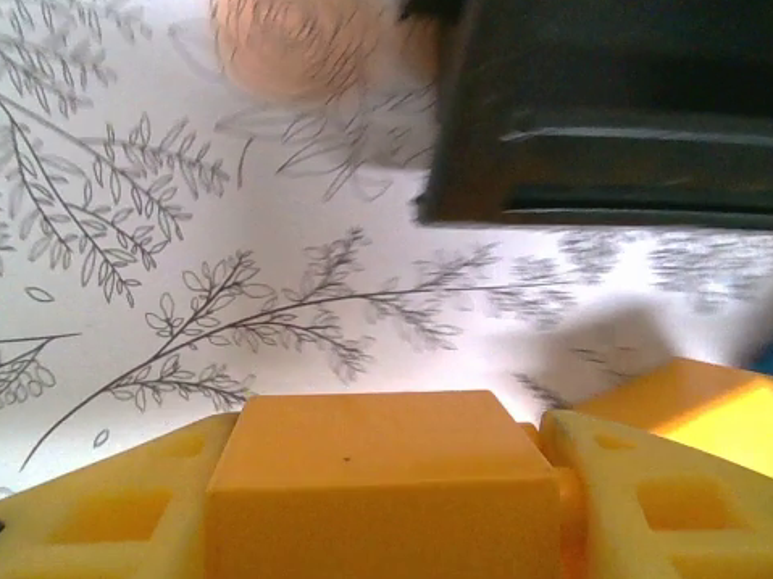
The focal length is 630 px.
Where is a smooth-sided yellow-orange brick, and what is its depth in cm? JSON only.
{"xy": [363, 497], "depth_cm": 6.7}
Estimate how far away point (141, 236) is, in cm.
14.0
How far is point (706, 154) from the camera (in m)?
0.119
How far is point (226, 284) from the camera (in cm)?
14.3
